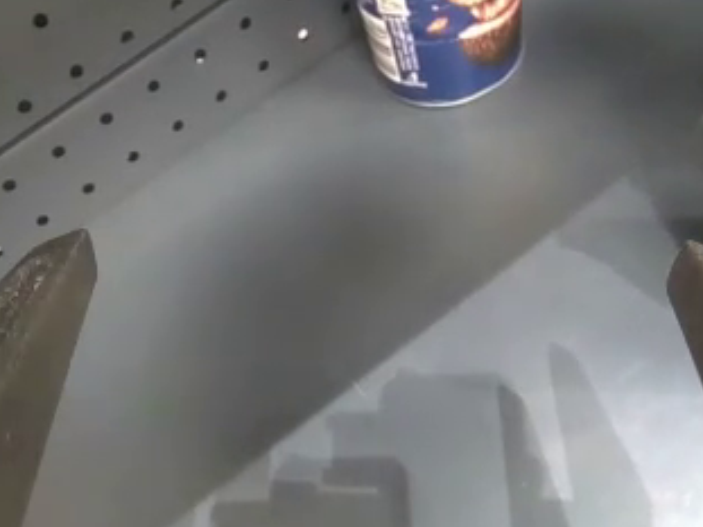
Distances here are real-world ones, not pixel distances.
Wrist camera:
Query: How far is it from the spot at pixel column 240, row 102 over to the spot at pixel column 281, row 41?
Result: roughly 3.4 cm
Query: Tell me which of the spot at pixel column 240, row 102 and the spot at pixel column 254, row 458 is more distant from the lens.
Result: I'd go with the spot at pixel column 240, row 102.
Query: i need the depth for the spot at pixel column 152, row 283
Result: 31.6 cm.
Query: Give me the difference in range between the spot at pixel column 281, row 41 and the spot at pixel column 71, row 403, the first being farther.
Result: I'd say 6.0 cm.
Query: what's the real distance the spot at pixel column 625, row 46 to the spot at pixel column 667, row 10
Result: My estimate is 3.0 cm.
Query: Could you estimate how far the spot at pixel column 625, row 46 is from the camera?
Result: The spot at pixel column 625, row 46 sits about 34.1 cm away.
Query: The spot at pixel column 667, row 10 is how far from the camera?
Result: Looks like 35.0 cm.
